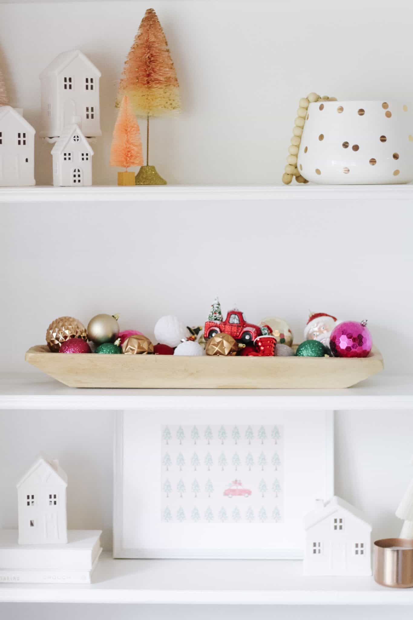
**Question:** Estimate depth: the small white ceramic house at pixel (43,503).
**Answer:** 2.001 m or so.

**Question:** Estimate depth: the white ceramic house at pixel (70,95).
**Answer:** 1.970 m or so.

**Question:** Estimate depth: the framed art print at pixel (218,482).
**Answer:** 2.098 m or so.

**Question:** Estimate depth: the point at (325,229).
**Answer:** 2.078 m or so.

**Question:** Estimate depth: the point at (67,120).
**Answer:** 1.974 m or so.

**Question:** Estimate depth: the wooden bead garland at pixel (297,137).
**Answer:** 1.973 m or so.

